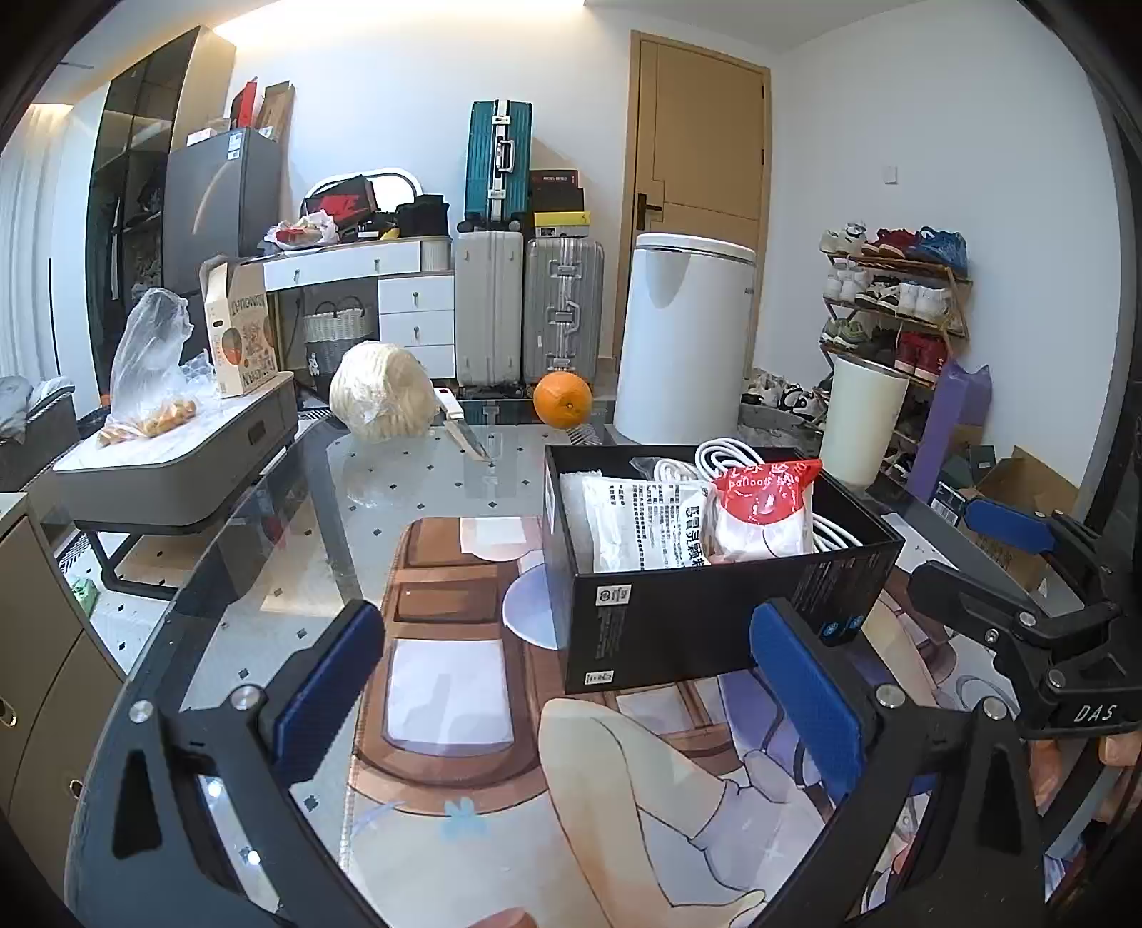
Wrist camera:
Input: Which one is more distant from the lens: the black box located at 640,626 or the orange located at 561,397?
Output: orange
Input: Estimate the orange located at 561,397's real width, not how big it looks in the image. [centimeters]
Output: 6.3
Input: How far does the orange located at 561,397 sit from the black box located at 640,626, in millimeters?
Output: 317
